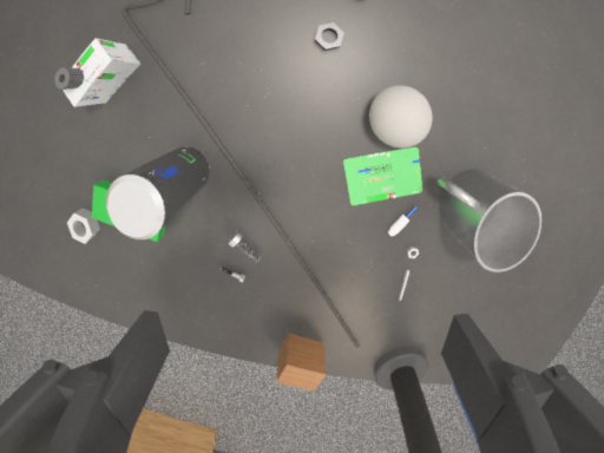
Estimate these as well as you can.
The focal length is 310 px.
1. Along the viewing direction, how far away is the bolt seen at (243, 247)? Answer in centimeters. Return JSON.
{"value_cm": 36.0}
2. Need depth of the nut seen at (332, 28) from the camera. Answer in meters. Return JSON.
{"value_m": 0.268}
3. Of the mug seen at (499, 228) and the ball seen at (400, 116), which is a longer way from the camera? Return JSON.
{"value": "mug"}
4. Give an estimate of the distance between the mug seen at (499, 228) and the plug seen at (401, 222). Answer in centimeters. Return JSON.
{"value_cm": 12.9}
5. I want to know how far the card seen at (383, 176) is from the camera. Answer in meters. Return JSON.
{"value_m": 0.339}
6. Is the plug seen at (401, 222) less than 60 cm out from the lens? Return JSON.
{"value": true}
